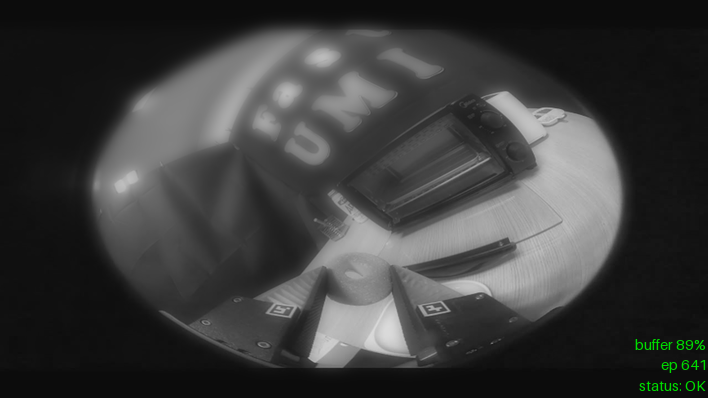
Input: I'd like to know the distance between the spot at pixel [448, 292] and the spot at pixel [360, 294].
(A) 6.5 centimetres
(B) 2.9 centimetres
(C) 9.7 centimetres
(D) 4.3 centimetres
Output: (A)
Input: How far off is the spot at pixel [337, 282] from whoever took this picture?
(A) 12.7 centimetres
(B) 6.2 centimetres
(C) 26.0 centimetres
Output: (A)
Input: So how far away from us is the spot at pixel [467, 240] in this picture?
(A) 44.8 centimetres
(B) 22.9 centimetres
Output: (B)
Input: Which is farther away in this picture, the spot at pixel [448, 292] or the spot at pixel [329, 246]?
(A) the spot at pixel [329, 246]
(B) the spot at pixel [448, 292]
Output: (A)
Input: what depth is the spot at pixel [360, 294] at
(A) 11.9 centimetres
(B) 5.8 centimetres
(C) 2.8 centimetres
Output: (A)
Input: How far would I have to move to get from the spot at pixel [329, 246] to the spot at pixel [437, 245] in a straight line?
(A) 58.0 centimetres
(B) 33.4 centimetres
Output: (A)
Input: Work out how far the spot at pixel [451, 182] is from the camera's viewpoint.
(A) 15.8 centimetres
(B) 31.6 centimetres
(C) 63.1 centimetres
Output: (B)
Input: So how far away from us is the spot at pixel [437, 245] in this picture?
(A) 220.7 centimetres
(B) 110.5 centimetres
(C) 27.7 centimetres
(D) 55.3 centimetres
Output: (C)
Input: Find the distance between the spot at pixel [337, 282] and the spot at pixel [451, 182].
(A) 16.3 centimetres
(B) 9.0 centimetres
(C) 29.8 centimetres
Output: (C)
